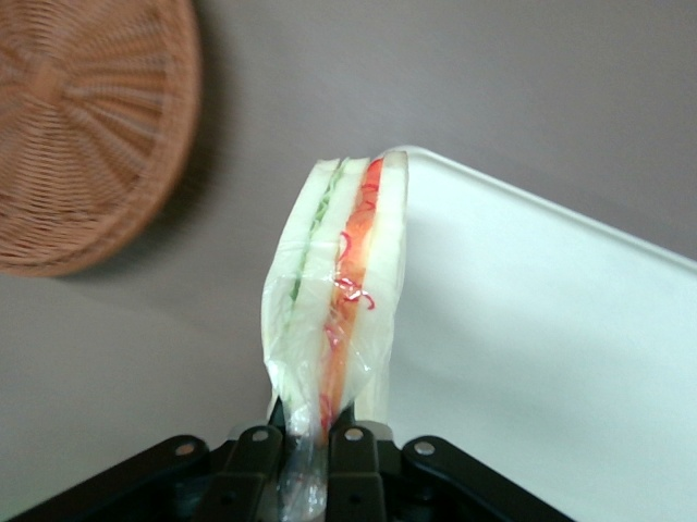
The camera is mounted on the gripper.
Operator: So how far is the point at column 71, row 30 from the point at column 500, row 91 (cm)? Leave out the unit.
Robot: 32.7
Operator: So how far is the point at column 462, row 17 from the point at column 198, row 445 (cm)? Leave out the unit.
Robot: 31.0
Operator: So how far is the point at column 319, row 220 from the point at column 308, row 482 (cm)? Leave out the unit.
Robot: 9.9
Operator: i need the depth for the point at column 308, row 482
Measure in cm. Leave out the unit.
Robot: 12.0
